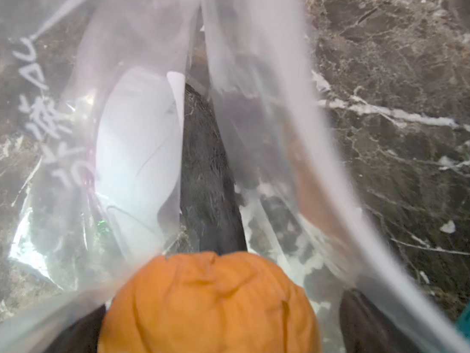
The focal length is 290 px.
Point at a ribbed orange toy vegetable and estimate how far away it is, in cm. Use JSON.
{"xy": [210, 330], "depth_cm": 8.0}
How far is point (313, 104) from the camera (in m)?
0.221
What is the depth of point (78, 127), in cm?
28.2
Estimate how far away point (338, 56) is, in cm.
22.2
